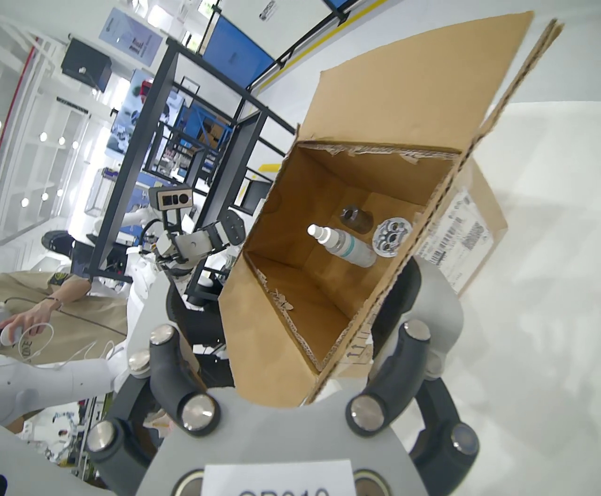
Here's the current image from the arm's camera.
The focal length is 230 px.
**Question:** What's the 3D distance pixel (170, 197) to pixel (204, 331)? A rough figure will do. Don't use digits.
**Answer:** seventy-one centimetres

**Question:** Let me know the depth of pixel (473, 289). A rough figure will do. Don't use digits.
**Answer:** twenty-six centimetres

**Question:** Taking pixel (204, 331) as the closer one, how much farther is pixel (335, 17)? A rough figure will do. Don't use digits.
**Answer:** one hundred thirty-one centimetres

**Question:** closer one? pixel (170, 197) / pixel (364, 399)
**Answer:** pixel (364, 399)

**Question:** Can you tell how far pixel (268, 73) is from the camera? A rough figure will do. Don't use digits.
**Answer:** three hundred sixty-four centimetres

